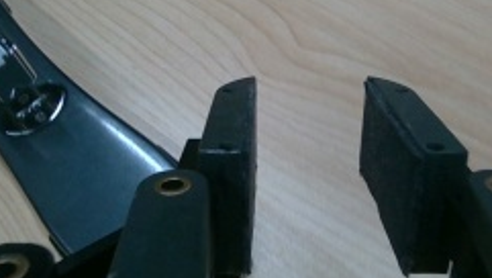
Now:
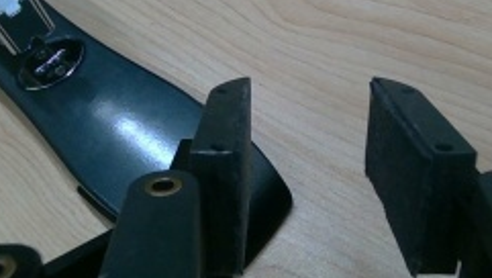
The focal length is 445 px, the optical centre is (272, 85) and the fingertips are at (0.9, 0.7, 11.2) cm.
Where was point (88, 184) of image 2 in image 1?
[58, 236]
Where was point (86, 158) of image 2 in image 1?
[58, 209]
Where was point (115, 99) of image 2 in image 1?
[92, 147]
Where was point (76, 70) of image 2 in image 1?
[56, 117]
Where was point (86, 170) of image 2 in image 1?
[57, 222]
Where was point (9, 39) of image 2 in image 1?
out of view
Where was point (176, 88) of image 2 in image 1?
[151, 141]
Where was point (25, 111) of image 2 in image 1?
[4, 156]
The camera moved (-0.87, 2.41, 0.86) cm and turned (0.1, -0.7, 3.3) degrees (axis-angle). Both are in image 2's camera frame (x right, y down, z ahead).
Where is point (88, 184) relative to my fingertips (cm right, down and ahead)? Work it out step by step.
Match in image 1: (58, 236)
Lens distortion: small
Corrected for the turn = (58, 236) rotated by (-0.1, 0.7, -3.3) degrees = (74, 248)
Parallax in y = 248 - 184 = 64 px
Pixels from centre = 248 - 85 = 163 px
Depth = (focal length × move down - pixels from centre × move ahead) / parallax = (445 × 2.41 - 163 × 0.86) / 64 = (1072.45 - 140.18) / 64 = 932.27 / 64 = 14.6 cm
Right of the camera = (x - centre x) × depth / focal length = (88 - 272) × 14.6 / 445 = -6.0 cm
Down from the camera = (y - centre y) × depth / focal length = (184 - 85) × 14.6 / 445 = 3.2 cm
Offset = (right, down, depth) - fingertips = (-6.0, 3.2, 14.6) - (0.9, 0.7, 11.2) = (-6.9, 2.5, 3.4) cm
Would closing now pinch that exact spot? no
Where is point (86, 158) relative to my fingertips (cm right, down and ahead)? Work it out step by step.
Match in image 1: (58, 209)
Lens distortion: small
Corrected for the turn = (58, 209) rotated by (-0.1, 0.7, -3.3) degrees = (72, 221)
Parallax in y = 221 - 158 = 63 px
Pixels from centre = 221 - 85 = 136 px
Depth = (focal length × move down - pixels from centre × move ahead) / parallax = (445 × 2.41 - 136 × 0.86) / 63 = (1072.45 - 116.96) / 63 = 955.49 / 63 = 15.2 cm
Right of the camera = (x - centre x) × depth / focal length = (86 - 272) × 15.2 / 445 = -6.4 cm
Down from the camera = (y - centre y) × depth / focal length = (158 - 85) × 15.2 / 445 = 2.5 cm
Offset = (right, down, depth) - fingertips = (-6.4, 2.5, 15.2) - (0.9, 0.7, 11.2) = (-7.3, 1.8, 4.0) cm
Would closing now pinch that exact spot? no
